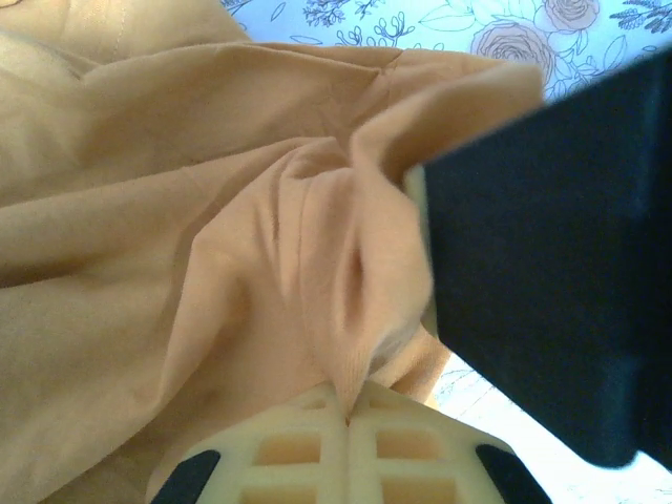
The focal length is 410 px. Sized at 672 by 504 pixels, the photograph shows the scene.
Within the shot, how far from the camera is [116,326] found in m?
0.12

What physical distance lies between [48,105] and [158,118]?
1.21 inches

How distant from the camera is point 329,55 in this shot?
0.14m

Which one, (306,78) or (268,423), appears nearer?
(268,423)

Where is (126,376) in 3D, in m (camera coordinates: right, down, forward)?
(-0.063, 0.037, 0.121)

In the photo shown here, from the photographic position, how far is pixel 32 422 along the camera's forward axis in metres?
0.11

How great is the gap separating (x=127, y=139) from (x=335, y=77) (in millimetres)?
73

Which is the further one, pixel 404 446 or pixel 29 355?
pixel 29 355

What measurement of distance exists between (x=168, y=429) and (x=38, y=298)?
54mm

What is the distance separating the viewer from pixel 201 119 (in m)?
0.14

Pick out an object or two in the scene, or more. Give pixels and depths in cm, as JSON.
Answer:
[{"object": "black block", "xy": [546, 264], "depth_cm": 5.5}, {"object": "cloth", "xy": [352, 358], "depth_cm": 7.6}]

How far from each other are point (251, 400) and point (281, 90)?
0.10 m

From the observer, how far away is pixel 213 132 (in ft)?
0.46

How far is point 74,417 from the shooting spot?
0.12 meters

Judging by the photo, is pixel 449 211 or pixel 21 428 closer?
pixel 449 211

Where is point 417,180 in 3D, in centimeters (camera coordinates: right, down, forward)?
(1.4, -1.3, 7.2)

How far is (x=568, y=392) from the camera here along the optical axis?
0.06m

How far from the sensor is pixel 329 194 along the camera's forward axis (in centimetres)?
10.1
